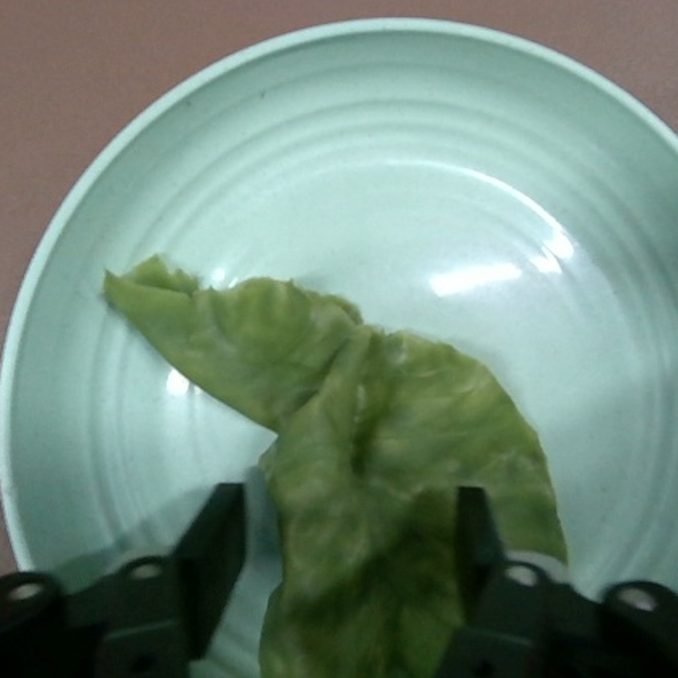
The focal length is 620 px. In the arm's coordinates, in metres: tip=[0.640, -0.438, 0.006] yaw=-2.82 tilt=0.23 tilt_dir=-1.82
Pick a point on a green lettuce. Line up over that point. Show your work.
Green lettuce: pixel (385, 420)
Where the gripper would land: (349, 535)
Gap right in the picture ~ 0.009 m
Gap up in the picture ~ 0.030 m
Picture right, in the arm's axes = (cos(yaw), sin(yaw)) = (cos(-2.82), sin(-2.82)) = (-0.949, -0.316)
Picture up, in the arm's axes = (-sin(yaw), cos(yaw)) = (0.316, -0.949)
Move = gap right * picture right + gap up * picture up = 0.009 * (-0.949, -0.316) + 0.030 * (0.316, -0.949) = (0.001, -0.031) m
Goal = tip + move = (0.640, -0.438) + (0.001, -0.031) = (0.641, -0.469) m
Distance to move = sqrt(0.001**2 + (-0.031)**2) = 0.031 m
Lined up already (within 0.02 m)? 0.031 >= 0.02, so no
